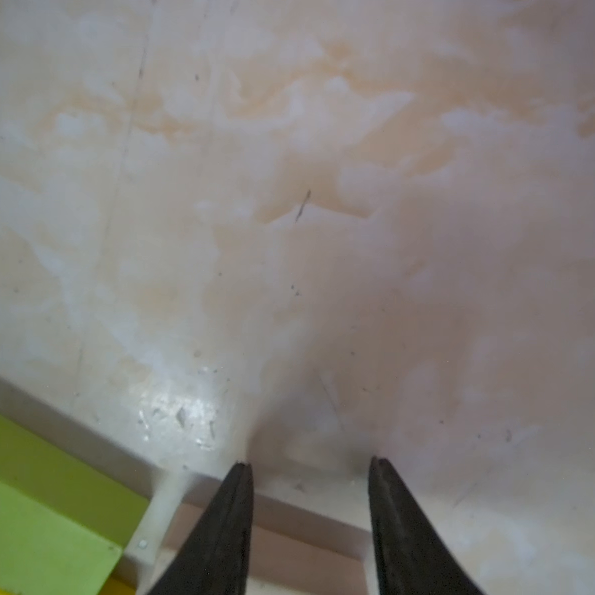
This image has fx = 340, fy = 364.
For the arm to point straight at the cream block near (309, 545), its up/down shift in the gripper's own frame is 26 mm down.
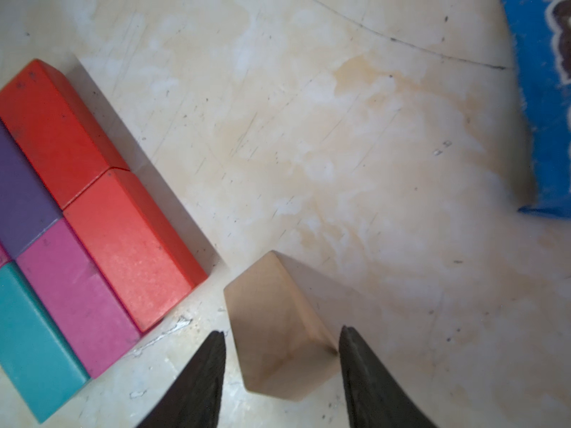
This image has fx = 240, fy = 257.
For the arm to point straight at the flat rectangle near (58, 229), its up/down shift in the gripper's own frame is 33 mm up.
